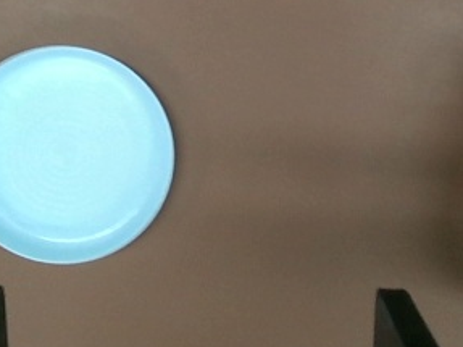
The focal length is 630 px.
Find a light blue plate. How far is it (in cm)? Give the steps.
Pixel: (60, 152)
Edges: (62, 47), (62, 262)
Size in pixels = 262 - 47 = 215 px
Actual size: about 18.5 cm
Depth = focal length * actual size / size in pixels = 630 * 18.5 / 215 = 54.2 cm
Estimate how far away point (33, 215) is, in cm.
54.3
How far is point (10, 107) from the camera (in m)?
0.537
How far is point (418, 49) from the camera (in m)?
0.575
